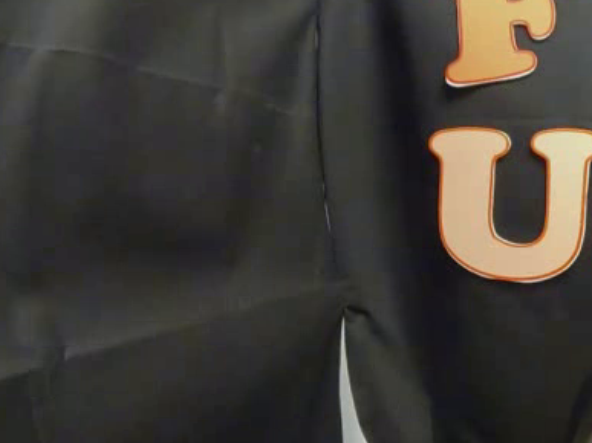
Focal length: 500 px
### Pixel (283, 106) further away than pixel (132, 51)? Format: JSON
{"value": true}

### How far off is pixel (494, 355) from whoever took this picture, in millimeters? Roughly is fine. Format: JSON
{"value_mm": 813}

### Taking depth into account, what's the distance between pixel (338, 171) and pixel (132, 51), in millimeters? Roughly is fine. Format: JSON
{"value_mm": 509}

